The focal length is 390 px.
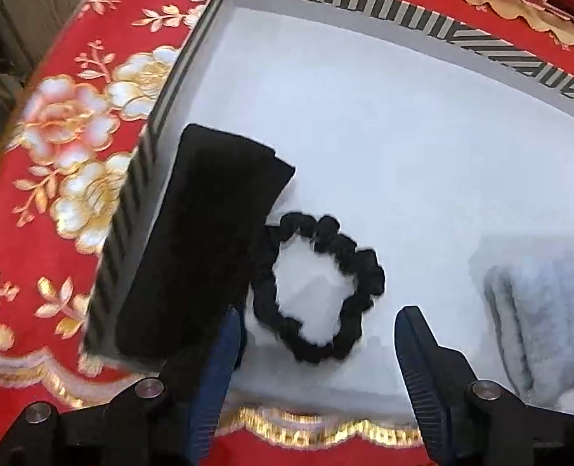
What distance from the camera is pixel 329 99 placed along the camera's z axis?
0.21m

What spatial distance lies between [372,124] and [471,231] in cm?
8.2

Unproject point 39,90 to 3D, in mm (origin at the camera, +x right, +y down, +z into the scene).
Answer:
(-145, -80, 182)

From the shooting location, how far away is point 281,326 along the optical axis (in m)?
0.16

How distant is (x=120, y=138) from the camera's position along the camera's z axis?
0.20 m

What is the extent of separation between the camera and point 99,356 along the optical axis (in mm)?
129

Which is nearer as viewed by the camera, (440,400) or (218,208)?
(440,400)

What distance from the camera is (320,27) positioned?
0.23 meters

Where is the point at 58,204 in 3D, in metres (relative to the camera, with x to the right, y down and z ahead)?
(-0.118, -0.014, 0.177)

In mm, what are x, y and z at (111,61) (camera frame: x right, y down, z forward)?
(-109, -104, 206)

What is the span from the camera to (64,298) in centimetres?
16.7

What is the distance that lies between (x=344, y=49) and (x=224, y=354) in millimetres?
200

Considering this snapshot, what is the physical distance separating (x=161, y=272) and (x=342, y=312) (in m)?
0.08

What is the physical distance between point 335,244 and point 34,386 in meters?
0.17

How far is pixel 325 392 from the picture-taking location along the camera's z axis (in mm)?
168

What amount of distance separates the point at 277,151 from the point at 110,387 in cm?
14.4

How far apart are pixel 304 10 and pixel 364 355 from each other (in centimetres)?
20.9

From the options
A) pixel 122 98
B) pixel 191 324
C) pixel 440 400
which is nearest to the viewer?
pixel 440 400

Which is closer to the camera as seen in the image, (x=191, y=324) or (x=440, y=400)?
(x=440, y=400)

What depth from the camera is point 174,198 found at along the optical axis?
0.15 m

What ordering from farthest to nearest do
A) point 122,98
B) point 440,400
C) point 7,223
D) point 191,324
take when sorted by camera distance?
1. point 122,98
2. point 7,223
3. point 191,324
4. point 440,400

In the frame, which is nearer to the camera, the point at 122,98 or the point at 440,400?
the point at 440,400

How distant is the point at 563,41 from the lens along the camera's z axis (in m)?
0.28
